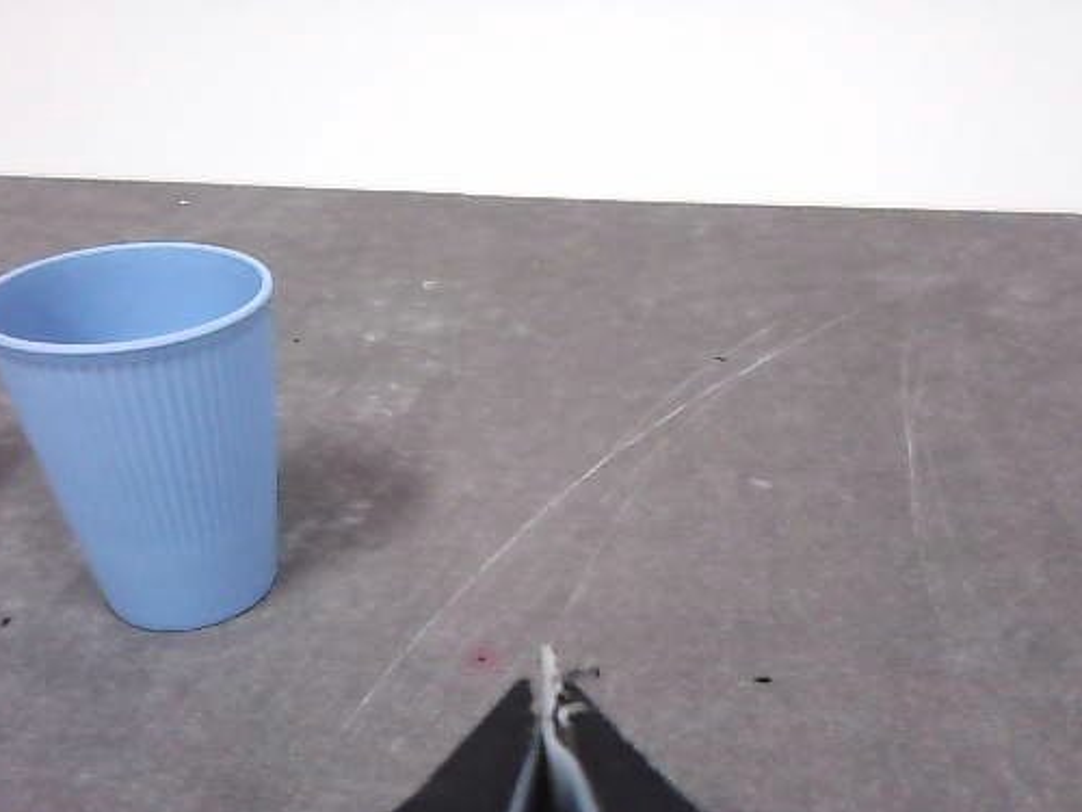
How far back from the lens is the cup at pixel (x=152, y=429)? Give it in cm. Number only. 27
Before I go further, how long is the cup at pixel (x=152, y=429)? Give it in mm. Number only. 119
